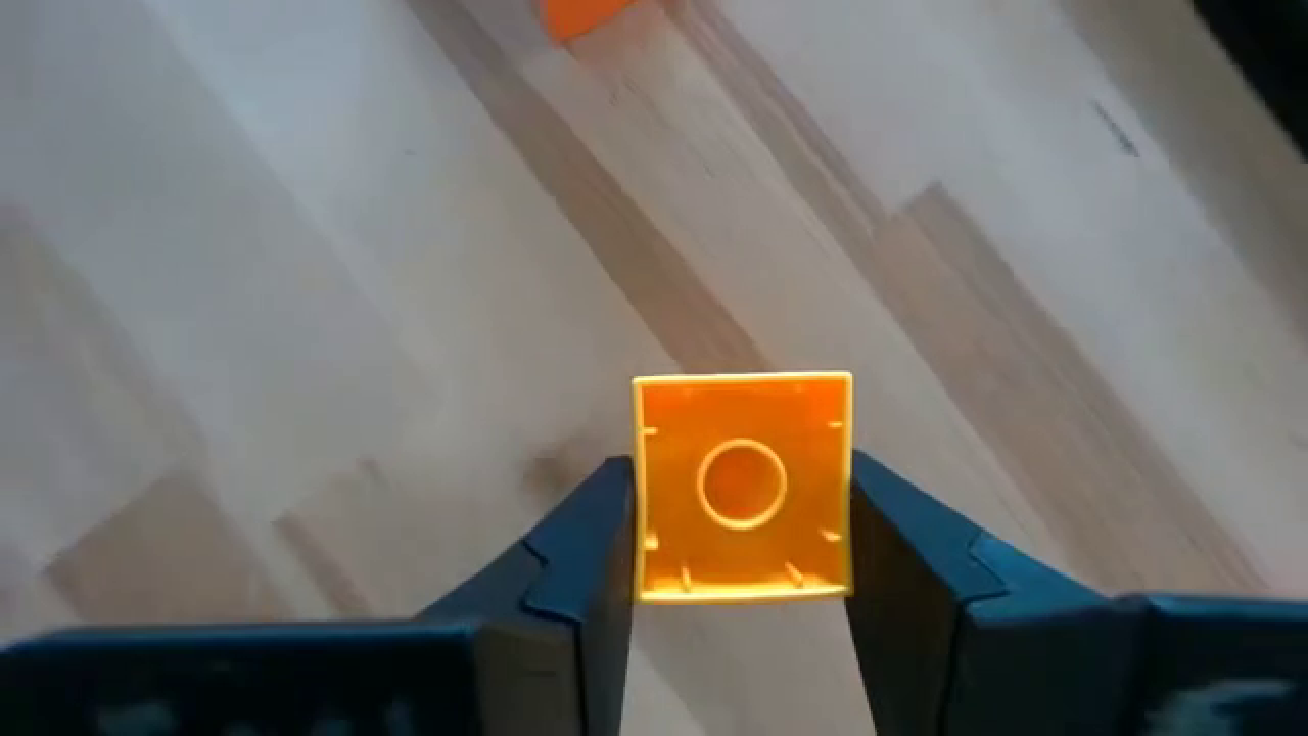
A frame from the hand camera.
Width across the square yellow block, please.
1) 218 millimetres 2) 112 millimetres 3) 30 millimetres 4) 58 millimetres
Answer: 3
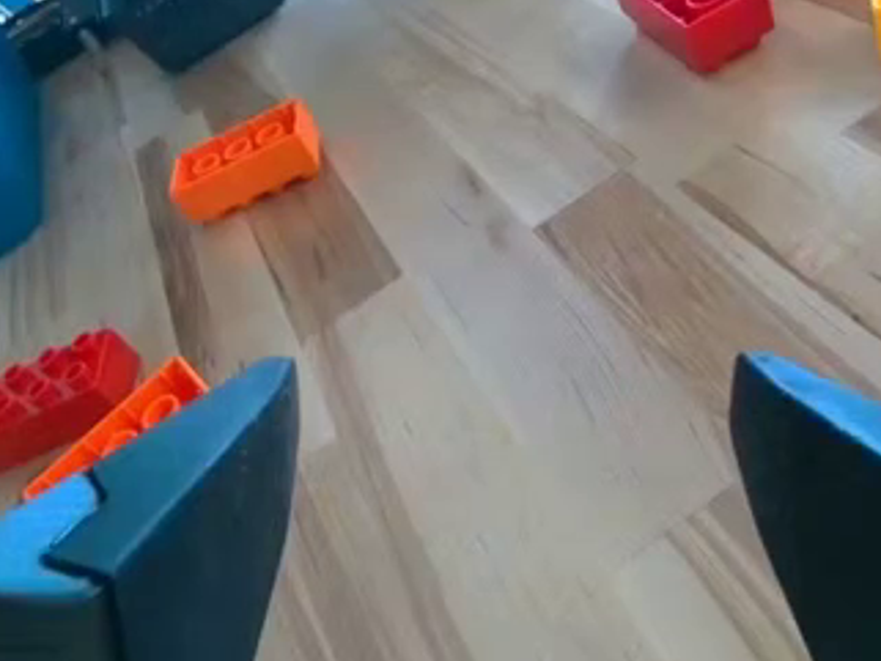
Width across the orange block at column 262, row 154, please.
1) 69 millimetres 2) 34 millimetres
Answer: 2
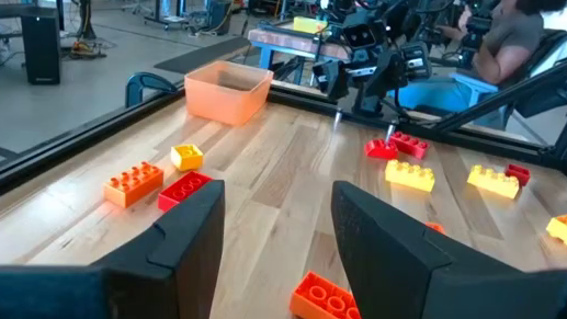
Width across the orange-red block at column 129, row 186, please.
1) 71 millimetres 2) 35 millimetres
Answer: 2
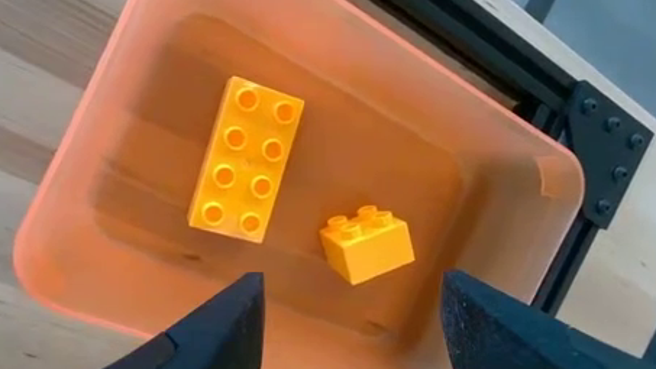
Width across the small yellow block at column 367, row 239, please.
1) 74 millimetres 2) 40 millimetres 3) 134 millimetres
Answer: 2
